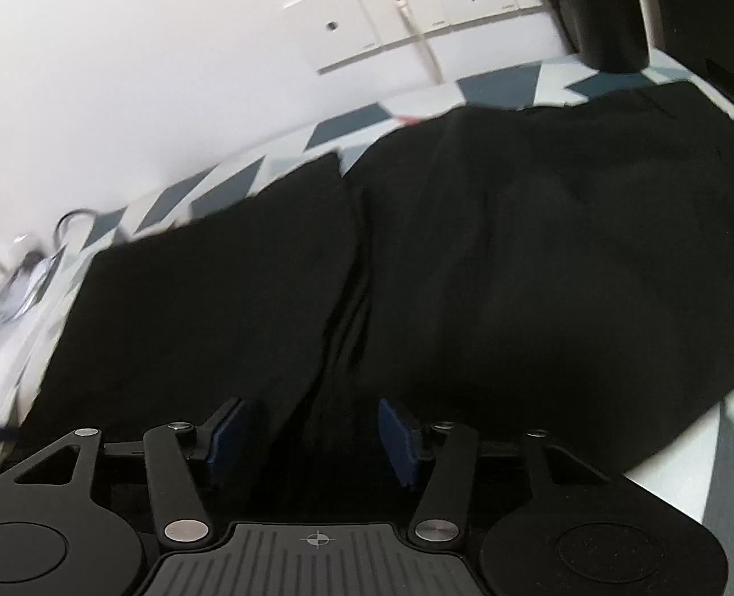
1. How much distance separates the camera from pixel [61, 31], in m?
approx. 0.40 meters
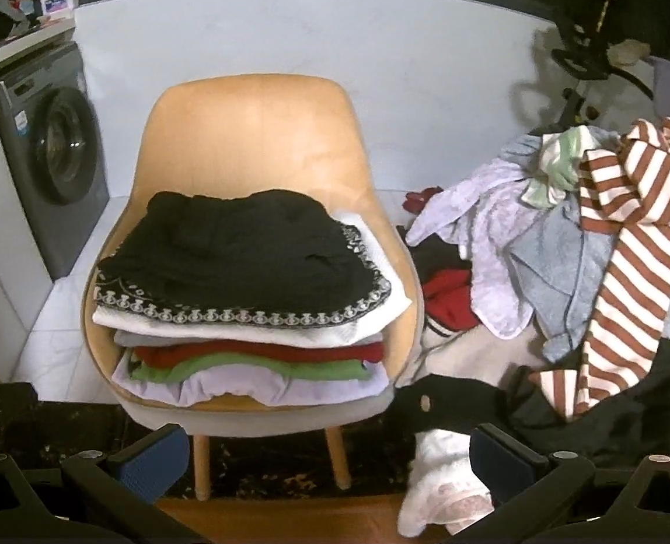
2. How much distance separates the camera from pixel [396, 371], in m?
approx. 0.42 meters
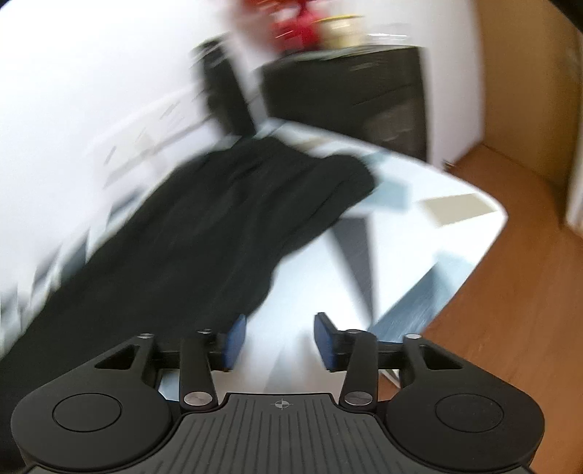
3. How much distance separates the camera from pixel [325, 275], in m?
approx. 0.25 meters
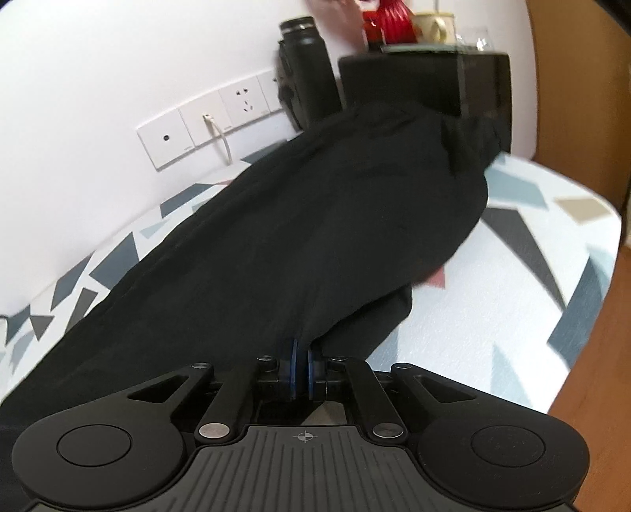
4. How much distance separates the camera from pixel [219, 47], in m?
approx. 0.42 meters
